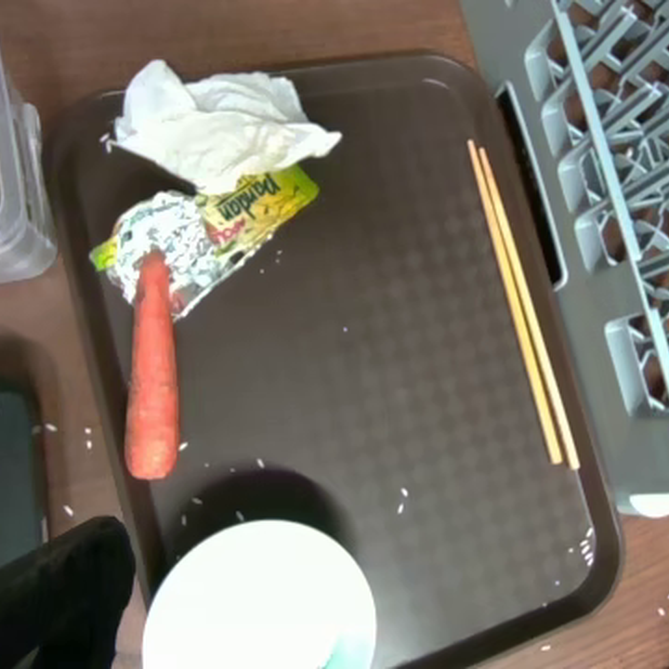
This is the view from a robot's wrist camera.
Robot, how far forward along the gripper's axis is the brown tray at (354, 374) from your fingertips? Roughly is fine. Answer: approx. 11 inches
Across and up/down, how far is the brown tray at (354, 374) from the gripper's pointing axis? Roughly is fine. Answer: 2 inches to the left, 5 inches down
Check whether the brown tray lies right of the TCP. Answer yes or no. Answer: no
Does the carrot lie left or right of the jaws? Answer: left
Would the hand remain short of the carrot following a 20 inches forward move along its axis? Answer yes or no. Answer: no
